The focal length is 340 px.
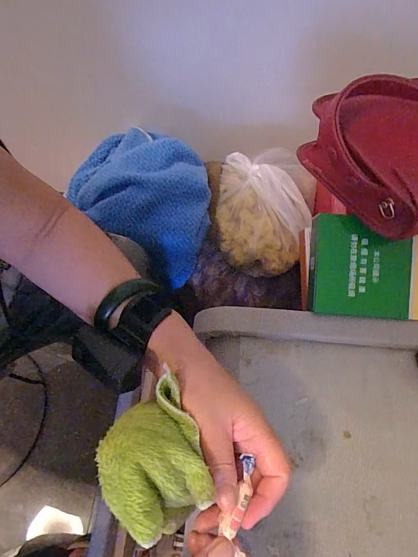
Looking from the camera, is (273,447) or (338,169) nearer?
(273,447)

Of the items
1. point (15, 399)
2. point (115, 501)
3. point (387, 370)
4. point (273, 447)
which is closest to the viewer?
point (115, 501)

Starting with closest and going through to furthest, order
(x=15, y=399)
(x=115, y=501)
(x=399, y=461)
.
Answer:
(x=115, y=501)
(x=399, y=461)
(x=15, y=399)

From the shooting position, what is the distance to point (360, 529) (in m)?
0.301

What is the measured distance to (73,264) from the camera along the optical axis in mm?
337

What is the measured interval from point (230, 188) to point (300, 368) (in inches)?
13.74

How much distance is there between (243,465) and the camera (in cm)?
26.0

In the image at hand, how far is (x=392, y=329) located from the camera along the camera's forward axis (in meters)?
0.367

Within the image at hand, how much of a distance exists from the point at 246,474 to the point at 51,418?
68.0cm

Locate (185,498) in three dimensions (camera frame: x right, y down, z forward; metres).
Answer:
(-0.016, 0.154, 0.236)

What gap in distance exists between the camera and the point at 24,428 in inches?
30.40

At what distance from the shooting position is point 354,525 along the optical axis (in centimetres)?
30.2

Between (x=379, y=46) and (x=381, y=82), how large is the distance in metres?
0.154

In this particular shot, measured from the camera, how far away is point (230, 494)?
0.801ft

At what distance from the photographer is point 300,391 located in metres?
0.354

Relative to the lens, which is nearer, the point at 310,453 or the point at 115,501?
the point at 115,501

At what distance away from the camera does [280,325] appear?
37.4cm

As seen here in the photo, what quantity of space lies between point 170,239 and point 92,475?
57.4 cm

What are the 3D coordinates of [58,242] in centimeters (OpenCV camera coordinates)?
(-15.2, -3.6, 33.9)

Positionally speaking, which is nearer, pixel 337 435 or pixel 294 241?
pixel 337 435

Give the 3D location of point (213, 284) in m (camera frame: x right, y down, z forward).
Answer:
(0.008, 0.012, 0.624)

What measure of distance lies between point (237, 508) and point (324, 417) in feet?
0.463

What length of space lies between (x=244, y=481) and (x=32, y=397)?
2.297 feet
